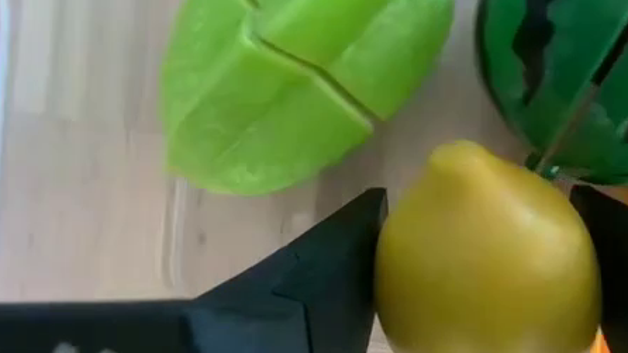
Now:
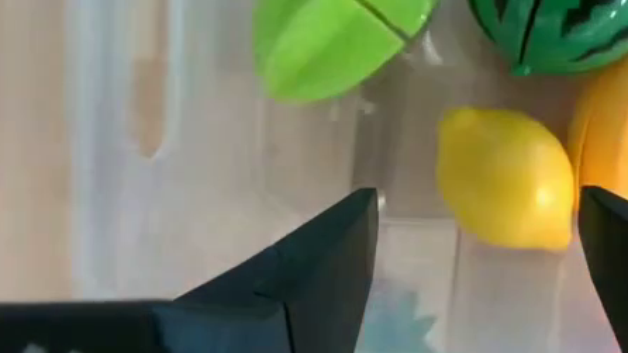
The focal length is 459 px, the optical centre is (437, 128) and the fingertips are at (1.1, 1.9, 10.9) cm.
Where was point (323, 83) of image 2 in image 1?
[257, 171]
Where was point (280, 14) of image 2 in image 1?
[200, 68]
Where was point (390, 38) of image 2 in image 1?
[354, 120]
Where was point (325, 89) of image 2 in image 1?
[261, 179]
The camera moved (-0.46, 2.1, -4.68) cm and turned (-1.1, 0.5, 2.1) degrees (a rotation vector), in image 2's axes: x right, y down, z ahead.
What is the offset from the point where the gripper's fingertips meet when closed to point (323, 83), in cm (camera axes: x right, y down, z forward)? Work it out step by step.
Match in image 1: (257, 171)
Lens distortion: small
Without the rotation = (257, 171) rotated by (1.1, -0.5, -2.1) degrees = (254, 169)
Disparity in y = 169 − 83 = 86 px
Pixels from centre = 169 − 128 = 41 px
Depth = (focal length × move down − pixels from centre × move ahead) ÷ disparity = (459 × 2.1 − 41 × (-4.68)) ÷ 86 = (963.9 − (-191.88)) ÷ 86 = 1155.78 ÷ 86 = 13.4 cm
Right of the camera = (x − centre x) × depth ÷ focal length = (323 − 437) × 13.4 ÷ 459 = -3.3 cm
Down from the camera = (y − centre y) × depth ÷ focal length = (83 − 128) × 13.4 ÷ 459 = -1.3 cm
Offset = (right, down, depth) − fingertips = (-3.3, -1.3, 13.4) − (1.1, 1.9, 10.9) = (-4.4, -3.2, 2.5) cm
Would the fingertips close on that exact spot? no
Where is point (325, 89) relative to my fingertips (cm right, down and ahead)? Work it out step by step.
Match in image 1: (261, 179)
Lens distortion: small
Without the rotation = (261, 179) rotated by (1.1, -0.5, -2.1) degrees = (259, 177)
Disparity in y = 177 − 89 = 88 px
Pixels from centre = 177 − 128 = 49 px
Depth = (focal length × move down − pixels from centre × move ahead) ÷ disparity = (459 × 2.1 − 49 × (-4.68)) ÷ 88 = (963.9 − (-229.32)) ÷ 88 = 1193.22 ÷ 88 = 13.6 cm
Right of the camera = (x − centre x) × depth ÷ focal length = (325 − 437) × 13.6 ÷ 459 = -3.3 cm
Down from the camera = (y − centre y) × depth ÷ focal length = (89 − 128) × 13.6 ÷ 459 = -1.2 cm
Offset = (right, down, depth) − fingertips = (-3.3, -1.2, 13.6) − (1.1, 1.9, 10.9) = (-4.4, -3.1, 2.7) cm
Would the fingertips close on that exact spot? no
